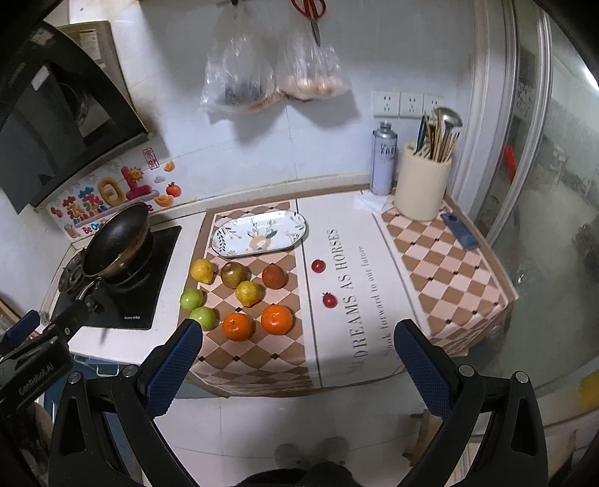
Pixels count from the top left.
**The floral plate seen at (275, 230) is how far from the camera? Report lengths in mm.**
663 millimetres

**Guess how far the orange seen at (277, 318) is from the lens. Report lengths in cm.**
44.8 centimetres

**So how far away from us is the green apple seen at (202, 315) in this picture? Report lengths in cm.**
47.1 centimetres

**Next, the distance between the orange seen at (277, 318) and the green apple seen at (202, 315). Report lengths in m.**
0.172 metres

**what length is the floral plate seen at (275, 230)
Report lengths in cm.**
27.8 centimetres

